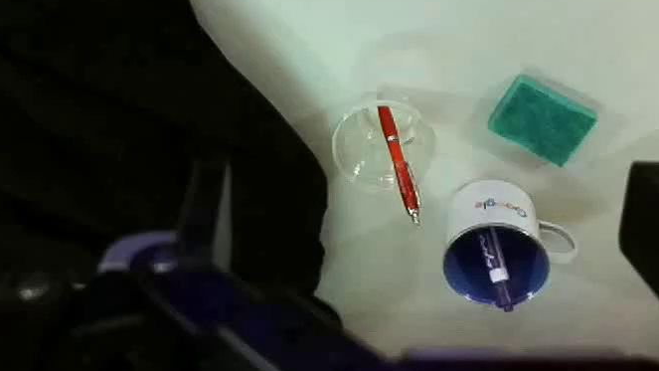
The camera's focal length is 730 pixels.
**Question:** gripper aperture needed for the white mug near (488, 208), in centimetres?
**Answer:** 9.0cm

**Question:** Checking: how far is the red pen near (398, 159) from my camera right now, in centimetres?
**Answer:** 68.2cm

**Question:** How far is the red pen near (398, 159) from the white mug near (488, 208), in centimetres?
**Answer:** 10.0cm

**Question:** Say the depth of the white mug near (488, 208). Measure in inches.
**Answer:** 27.3in

